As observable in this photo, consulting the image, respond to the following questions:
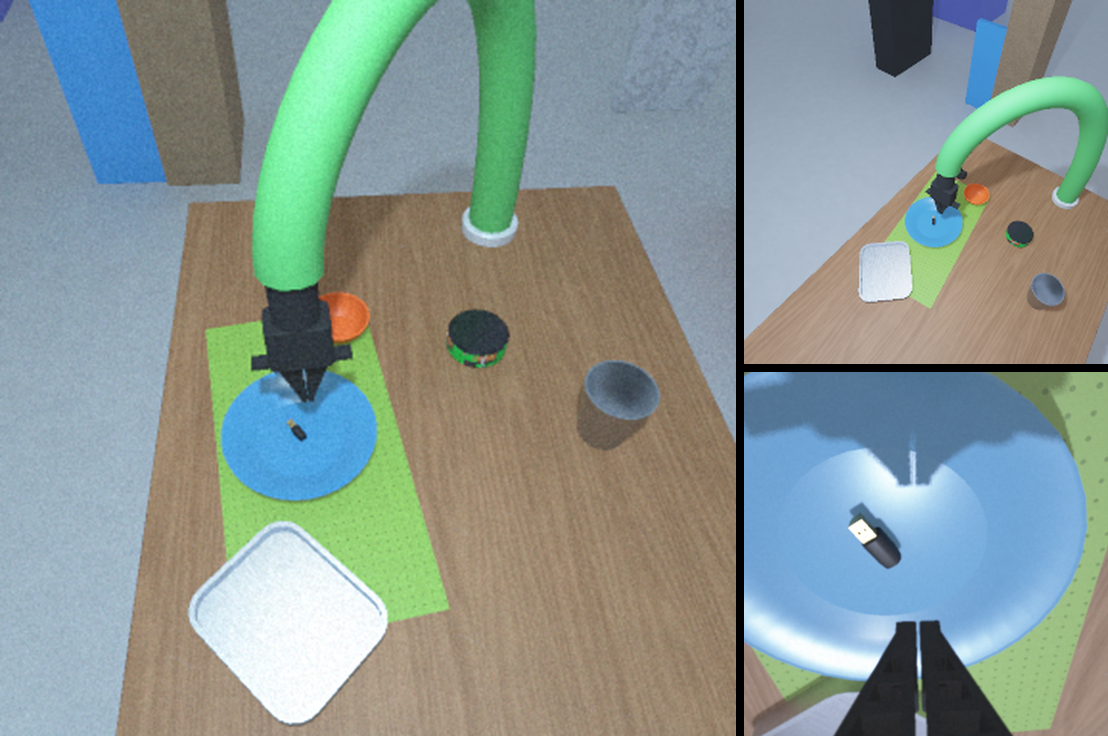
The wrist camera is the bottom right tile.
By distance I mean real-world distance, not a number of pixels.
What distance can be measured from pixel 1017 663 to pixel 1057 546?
13.1cm

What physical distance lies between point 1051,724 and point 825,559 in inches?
11.10

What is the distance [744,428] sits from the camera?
0.125 m

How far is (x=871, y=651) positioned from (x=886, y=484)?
0.379 feet

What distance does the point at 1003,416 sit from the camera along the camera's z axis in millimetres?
127

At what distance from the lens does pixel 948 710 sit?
0.288ft

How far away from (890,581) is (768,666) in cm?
12.7

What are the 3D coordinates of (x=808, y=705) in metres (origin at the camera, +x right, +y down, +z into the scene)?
(-0.089, 0.115, 0.255)

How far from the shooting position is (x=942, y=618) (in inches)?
8.48

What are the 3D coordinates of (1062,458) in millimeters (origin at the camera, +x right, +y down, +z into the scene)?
(54, -38, 135)

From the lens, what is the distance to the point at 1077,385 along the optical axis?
0.464ft

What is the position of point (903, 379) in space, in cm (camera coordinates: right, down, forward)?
(-0.8, -6.1, 11.7)

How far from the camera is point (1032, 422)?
12.6 centimetres

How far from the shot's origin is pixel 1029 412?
0.403ft

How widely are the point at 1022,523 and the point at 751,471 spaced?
0.127 meters

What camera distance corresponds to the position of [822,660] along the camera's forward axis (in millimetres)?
213

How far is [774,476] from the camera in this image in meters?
0.149
